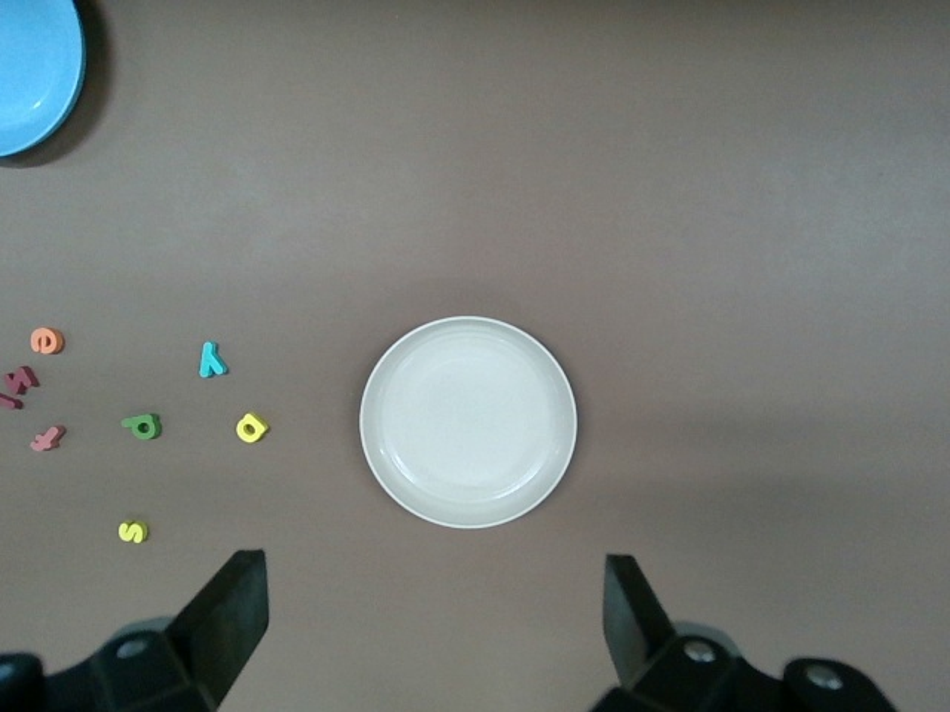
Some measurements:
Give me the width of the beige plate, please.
Best guess: 19.8 cm.
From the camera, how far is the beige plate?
I'd estimate 54.4 cm.
